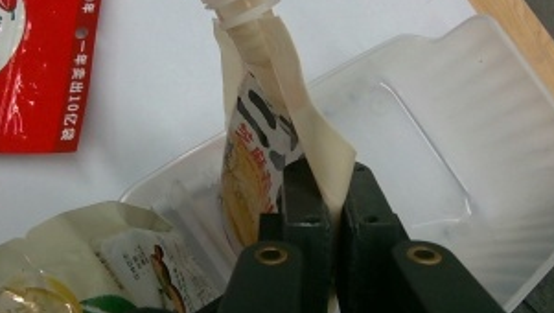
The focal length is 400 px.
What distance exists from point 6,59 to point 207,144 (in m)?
0.124

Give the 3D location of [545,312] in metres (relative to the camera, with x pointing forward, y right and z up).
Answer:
(0.993, 0.693, -0.401)

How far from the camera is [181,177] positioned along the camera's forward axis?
24.5 centimetres

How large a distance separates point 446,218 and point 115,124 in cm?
23.2

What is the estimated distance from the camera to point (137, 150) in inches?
9.60

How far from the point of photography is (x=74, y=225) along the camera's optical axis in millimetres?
112

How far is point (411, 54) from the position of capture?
0.873 ft

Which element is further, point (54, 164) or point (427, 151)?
point (427, 151)

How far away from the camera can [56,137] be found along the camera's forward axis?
0.729 feet

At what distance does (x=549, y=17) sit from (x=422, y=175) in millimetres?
1311

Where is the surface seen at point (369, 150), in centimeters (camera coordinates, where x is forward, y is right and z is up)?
(28.2, 6.5, 0.4)

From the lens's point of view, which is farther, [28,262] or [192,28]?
[192,28]

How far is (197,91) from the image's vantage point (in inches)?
10.37

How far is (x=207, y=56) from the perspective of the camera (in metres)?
0.271

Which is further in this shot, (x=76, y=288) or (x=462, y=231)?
(x=462, y=231)

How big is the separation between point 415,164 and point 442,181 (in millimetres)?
25

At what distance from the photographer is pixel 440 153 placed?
0.965 ft

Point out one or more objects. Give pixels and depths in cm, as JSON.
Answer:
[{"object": "tub", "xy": [488, 129], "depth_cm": 26.0}]
